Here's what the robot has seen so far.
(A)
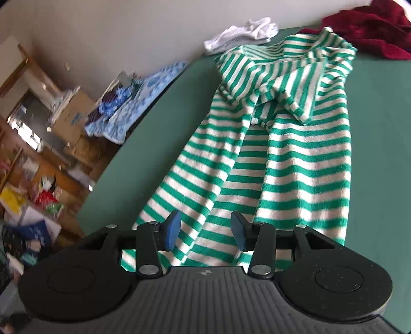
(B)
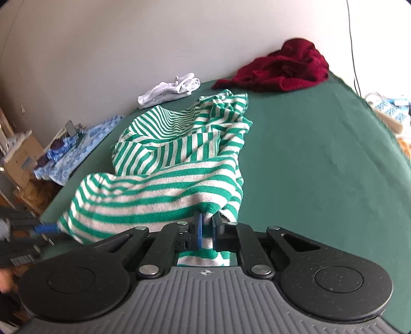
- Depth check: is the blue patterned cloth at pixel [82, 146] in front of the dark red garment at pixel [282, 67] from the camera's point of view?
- No.
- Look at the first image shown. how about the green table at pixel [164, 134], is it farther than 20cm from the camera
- Yes.
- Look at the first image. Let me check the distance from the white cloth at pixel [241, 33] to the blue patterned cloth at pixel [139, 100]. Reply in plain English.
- distance from the white cloth at pixel [241, 33] to the blue patterned cloth at pixel [139, 100] is roughly 47.0cm
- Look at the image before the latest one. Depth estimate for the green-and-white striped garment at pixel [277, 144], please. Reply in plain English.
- The green-and-white striped garment at pixel [277, 144] is at a depth of 22.7cm.
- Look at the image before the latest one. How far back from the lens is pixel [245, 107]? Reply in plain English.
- Along the camera's viewing axis, pixel [245, 107] is 27.7cm out.
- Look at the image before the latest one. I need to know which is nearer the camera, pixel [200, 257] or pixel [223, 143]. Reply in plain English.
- Checking pixel [200, 257] against pixel [223, 143], the one with less depth is pixel [200, 257].
